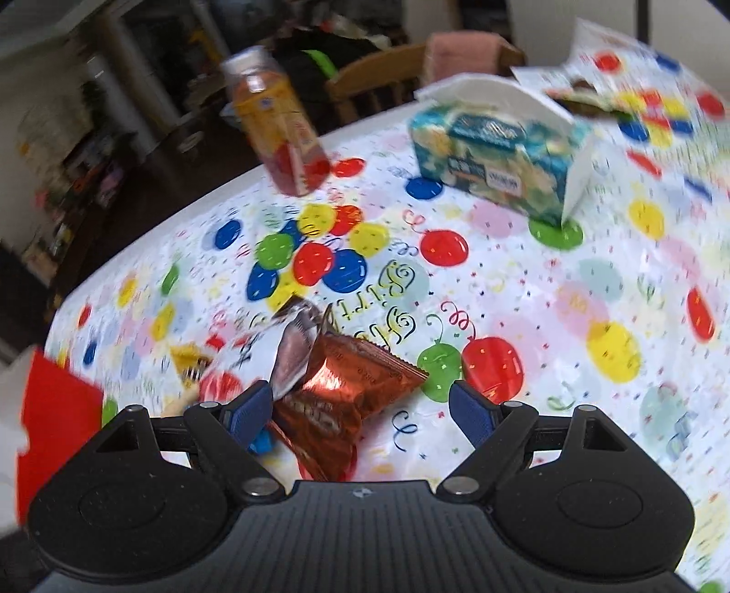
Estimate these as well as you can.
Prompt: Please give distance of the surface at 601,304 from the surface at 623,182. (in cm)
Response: about 15 cm

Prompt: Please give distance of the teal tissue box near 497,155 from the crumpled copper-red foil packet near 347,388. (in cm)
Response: about 21 cm

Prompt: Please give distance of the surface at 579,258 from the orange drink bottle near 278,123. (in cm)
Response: about 31 cm

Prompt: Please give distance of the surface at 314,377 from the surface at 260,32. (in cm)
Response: about 477 cm

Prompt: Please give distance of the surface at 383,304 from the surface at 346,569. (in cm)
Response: about 23 cm

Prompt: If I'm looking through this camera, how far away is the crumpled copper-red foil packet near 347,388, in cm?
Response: about 19 cm

